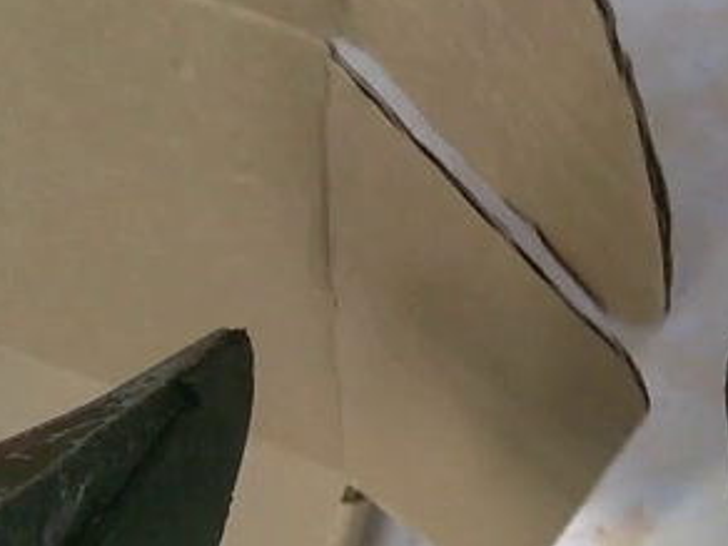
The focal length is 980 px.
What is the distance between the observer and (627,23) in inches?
12.08

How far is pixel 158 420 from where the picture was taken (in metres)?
0.11

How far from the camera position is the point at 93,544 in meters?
0.10

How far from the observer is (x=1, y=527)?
0.08 meters

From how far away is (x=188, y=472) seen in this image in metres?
0.12

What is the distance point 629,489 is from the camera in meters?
0.29

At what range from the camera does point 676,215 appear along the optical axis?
0.29 m

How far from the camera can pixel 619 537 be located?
294mm

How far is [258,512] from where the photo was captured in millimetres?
353
